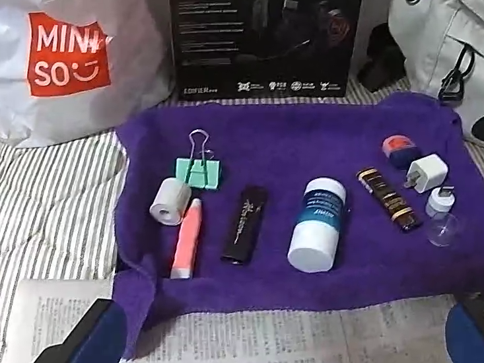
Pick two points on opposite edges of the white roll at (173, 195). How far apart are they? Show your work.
Actual size ~ 4.1 cm
Edge pixels: (161, 223), (181, 180)
Size in pixels = sqrt((181 - 161)**2 + (223 - 180)**2) = 47 px
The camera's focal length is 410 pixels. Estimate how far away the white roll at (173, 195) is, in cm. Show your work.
Distance = focal length * actual size / size in pixels = 410 * 4.1 / 47 = 35.8 cm
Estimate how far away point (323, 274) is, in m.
0.28
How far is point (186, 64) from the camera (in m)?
0.44
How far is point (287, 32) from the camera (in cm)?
42.5
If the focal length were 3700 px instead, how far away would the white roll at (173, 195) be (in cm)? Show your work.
Distance = focal length * actual size / size in pixels = 3700 * 4.1 / 47 = 322.8 cm
